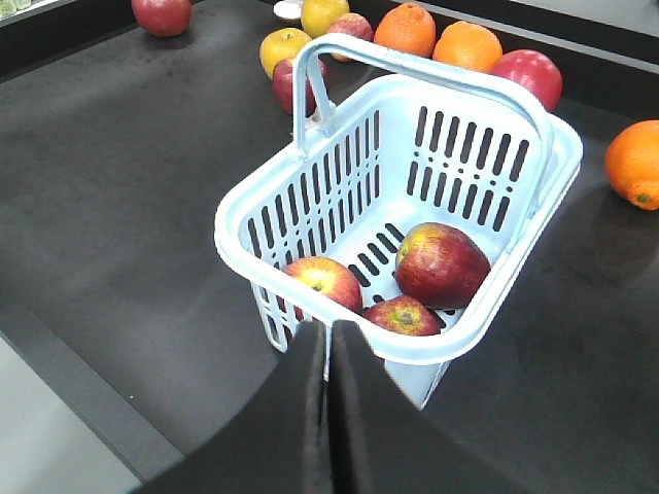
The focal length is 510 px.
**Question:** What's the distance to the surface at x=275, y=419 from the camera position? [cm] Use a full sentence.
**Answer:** The camera's distance to the surface at x=275, y=419 comes out to 7.6 centimeters.

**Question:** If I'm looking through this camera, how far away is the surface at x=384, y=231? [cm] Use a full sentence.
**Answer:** The camera sees the surface at x=384, y=231 at a depth of 55.0 centimeters.

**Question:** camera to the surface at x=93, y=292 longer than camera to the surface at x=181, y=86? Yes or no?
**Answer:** No.

